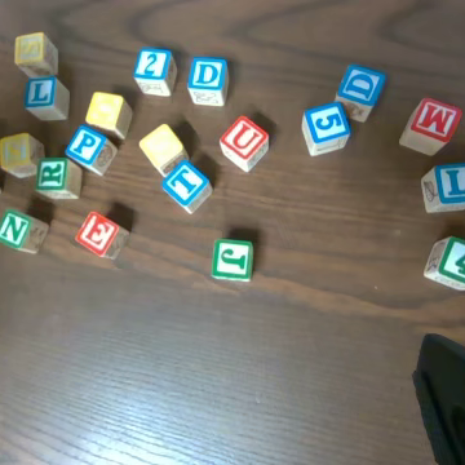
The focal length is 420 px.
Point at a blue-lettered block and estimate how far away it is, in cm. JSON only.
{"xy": [45, 92], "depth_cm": 39.1}
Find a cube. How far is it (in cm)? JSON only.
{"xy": [459, 260], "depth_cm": 30.0}
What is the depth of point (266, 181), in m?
0.368
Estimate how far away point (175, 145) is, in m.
0.357
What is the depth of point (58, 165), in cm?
37.4
